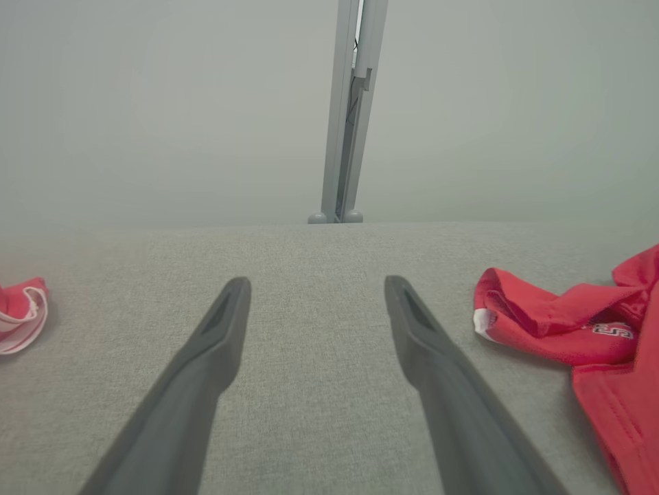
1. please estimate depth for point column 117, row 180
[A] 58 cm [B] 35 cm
A
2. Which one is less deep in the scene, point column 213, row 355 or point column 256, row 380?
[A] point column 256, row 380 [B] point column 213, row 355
B
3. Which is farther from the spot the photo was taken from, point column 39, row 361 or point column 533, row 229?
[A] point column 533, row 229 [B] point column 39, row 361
A
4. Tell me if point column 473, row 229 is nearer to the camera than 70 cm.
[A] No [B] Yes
B
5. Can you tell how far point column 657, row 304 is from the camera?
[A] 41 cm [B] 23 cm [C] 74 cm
B
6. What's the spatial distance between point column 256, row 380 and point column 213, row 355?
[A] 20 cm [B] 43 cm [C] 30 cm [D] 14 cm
D
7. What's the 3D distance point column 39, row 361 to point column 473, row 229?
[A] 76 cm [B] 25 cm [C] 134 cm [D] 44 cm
D
